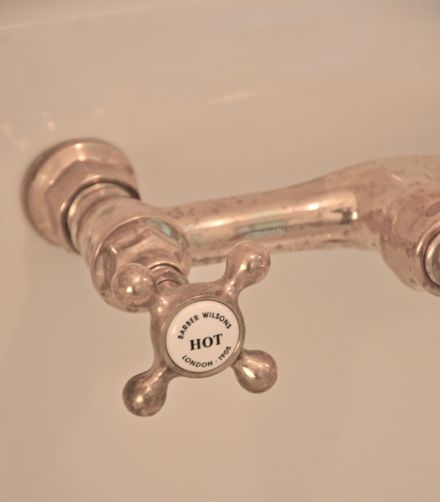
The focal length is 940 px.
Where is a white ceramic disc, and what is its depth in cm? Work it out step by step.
Position in the image: (202, 336)
Endpoints: (173, 362), (231, 310)
Apparent size = sqrt((231 - 173)**2 + (362 - 310)**2) = 78 px
Real size ~ 2.3 cm
Depth = focal length * real size / apparent size = 940 * 2.3 / 78 = 27.7 cm
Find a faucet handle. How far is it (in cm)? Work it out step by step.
Position in the image: (195, 326)
Endpoints: (124, 401), (266, 251)
Apparent size = sqrt((266 - 124)**2 + (401 - 251)**2) = 207 px
Real size ~ 6.3 cm
Depth = focal length * real size / apparent size = 940 * 6.3 / 207 = 28.6 cm
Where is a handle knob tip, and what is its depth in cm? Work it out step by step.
Position in the image: (147, 392)
Endpoints: (130, 411), (166, 369)
Apparent size = sqrt((166 - 130)**2 + (411 - 369)**2) = 55 px
Real size ~ 1.7 cm
Depth = focal length * real size / apparent size = 940 * 1.7 / 55 = 29.1 cm
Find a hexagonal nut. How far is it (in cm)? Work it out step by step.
Position in the image: (70, 182)
Endpoints: (28, 216), (115, 147)
Apparent size = sqrt((115 - 28)**2 + (216 - 147)**2) = 111 px
Real size ~ 4.2 cm
Depth = focal length * real size / apparent size = 940 * 4.2 / 111 = 35.6 cm
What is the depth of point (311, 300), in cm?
41.3
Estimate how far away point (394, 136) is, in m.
0.397
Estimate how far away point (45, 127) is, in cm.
34.9
